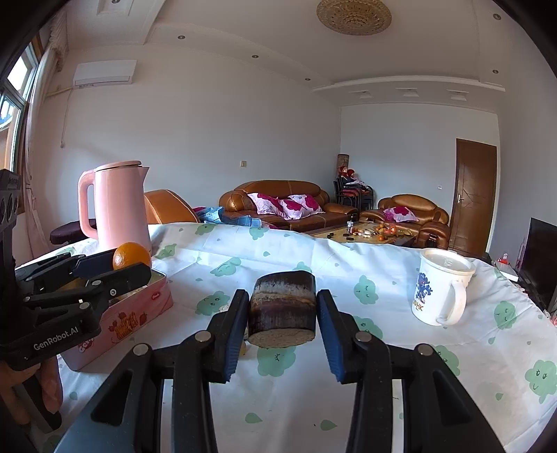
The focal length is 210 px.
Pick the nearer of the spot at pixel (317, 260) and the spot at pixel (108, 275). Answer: The spot at pixel (108, 275).
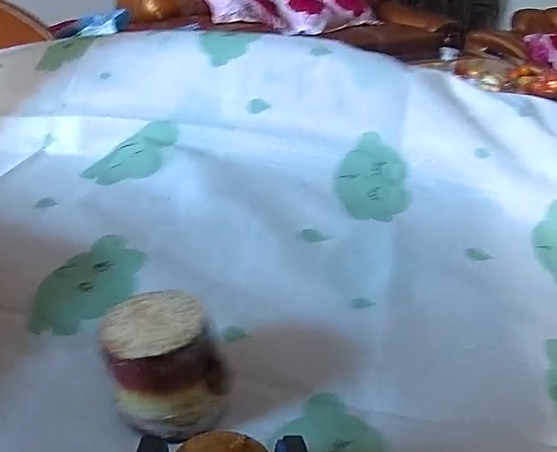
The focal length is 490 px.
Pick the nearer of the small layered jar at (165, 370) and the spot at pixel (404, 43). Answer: The small layered jar at (165, 370).
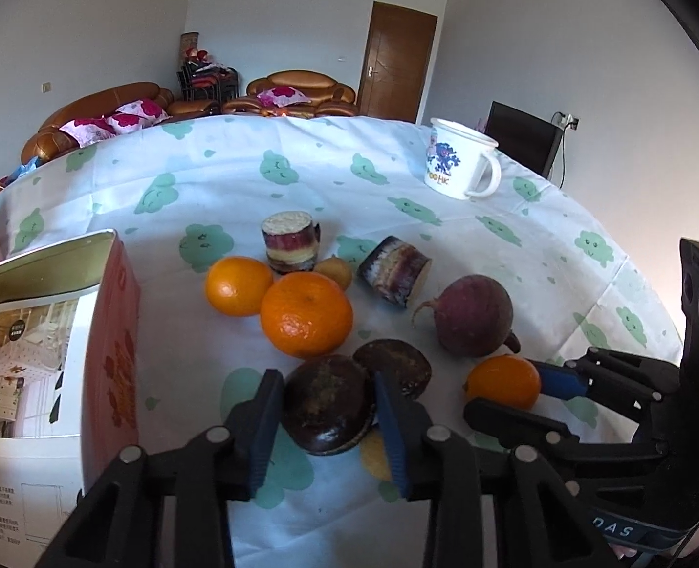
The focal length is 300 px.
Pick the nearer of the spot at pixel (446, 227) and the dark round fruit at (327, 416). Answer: The dark round fruit at (327, 416).
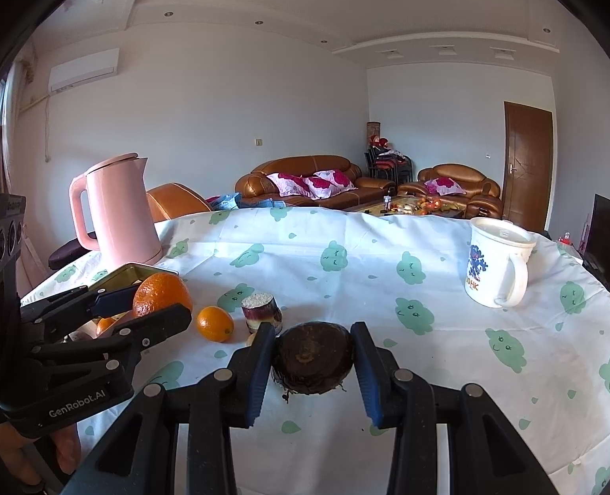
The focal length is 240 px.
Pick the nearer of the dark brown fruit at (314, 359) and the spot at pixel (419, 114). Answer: The dark brown fruit at (314, 359).
